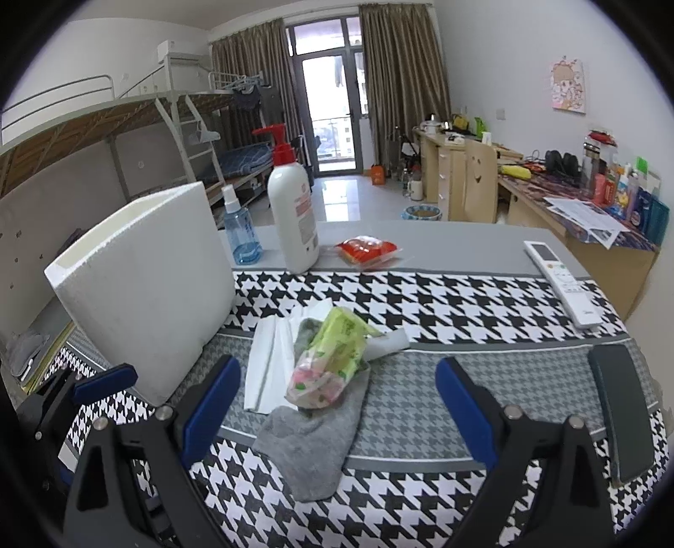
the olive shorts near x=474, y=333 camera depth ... Not in this picture.
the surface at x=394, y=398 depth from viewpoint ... 194 mm.
